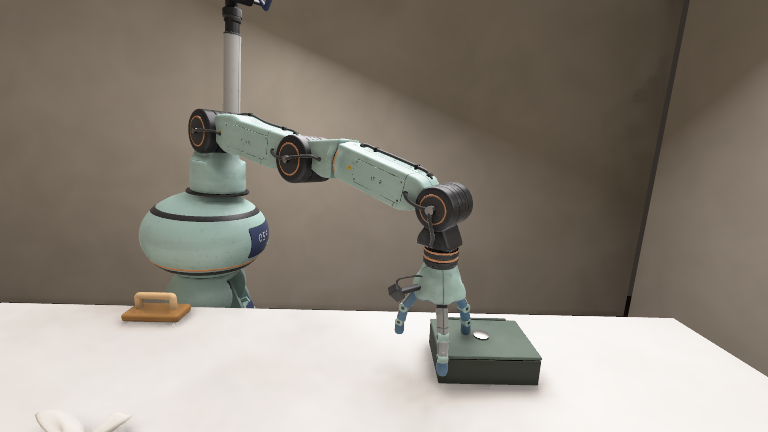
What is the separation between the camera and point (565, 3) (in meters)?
2.015

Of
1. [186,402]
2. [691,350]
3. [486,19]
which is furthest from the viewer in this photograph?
[486,19]

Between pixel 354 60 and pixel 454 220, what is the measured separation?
1805 millimetres

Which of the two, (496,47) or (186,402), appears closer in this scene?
(186,402)

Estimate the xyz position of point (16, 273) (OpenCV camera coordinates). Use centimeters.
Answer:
(-244.6, 38.3, 235.3)

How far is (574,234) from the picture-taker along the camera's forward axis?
231.5 centimetres

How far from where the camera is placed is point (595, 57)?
2.078 metres

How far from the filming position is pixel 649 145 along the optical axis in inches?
86.30

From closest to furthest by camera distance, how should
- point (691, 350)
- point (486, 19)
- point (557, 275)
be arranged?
1. point (691, 350)
2. point (486, 19)
3. point (557, 275)

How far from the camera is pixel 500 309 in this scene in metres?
2.430

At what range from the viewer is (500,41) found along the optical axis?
2.057 m

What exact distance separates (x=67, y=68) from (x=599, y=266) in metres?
3.525

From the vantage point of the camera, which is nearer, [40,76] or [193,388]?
[193,388]

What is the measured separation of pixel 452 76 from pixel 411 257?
3.779 ft

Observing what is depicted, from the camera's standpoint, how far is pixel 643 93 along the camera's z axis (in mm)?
2124

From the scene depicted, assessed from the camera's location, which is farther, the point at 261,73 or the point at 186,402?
the point at 261,73

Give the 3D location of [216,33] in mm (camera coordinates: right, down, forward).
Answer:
(-966, -1053, 2039)

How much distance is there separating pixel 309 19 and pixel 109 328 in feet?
6.116

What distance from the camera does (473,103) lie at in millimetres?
2132

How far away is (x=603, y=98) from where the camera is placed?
2129 millimetres

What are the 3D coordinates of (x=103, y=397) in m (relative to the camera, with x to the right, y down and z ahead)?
(-0.458, 0.297, 0.578)

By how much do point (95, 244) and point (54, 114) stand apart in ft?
2.706

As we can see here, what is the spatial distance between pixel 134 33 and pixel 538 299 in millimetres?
2998
